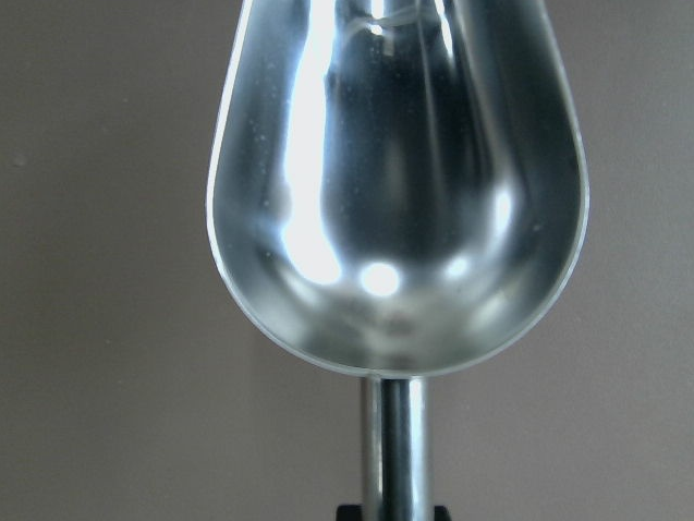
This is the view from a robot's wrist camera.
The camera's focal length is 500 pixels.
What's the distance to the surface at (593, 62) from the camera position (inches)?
It's about 7.9 in away.
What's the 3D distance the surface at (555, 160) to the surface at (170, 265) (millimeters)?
That's roughly 158 mm.
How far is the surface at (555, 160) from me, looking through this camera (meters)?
About 0.159 m.
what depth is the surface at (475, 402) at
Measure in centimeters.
About 21.3 cm from the camera.
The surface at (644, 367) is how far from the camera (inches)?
Looks like 8.2 in.
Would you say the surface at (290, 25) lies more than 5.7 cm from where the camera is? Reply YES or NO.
YES
